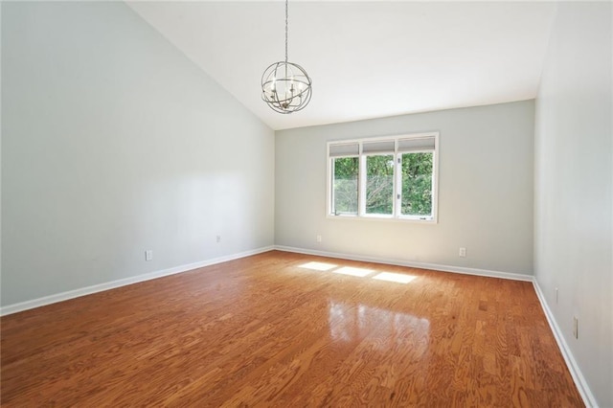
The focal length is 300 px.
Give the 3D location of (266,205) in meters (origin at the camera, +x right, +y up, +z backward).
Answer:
(-0.81, -0.03, -6.11)

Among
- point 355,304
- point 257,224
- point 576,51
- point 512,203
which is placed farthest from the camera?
point 257,224

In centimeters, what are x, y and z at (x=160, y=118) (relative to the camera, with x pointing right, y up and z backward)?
(-202, 118, -416)

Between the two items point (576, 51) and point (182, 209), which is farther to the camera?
point (182, 209)

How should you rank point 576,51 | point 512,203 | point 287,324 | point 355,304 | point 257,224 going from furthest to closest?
point 257,224, point 512,203, point 355,304, point 287,324, point 576,51

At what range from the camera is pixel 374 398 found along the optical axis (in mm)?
1685

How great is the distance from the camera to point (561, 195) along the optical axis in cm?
233

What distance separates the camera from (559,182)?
7.87 ft

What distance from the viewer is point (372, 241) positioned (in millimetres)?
5211

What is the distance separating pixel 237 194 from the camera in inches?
213

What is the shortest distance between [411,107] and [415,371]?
383 cm

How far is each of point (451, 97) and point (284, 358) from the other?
13.1 ft

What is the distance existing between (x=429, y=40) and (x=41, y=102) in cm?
413

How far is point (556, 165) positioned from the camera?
256 centimetres

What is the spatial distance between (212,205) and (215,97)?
5.81ft

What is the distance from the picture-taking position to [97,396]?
1698mm

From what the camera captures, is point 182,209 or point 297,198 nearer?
point 182,209

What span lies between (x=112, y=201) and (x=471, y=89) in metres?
4.80

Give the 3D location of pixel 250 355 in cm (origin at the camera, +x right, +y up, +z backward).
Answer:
(-40, -108, -215)

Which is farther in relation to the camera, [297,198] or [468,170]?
[297,198]

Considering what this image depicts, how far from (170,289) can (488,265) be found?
430cm

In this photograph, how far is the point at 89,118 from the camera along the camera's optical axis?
3.44 meters

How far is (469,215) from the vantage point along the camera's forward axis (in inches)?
173
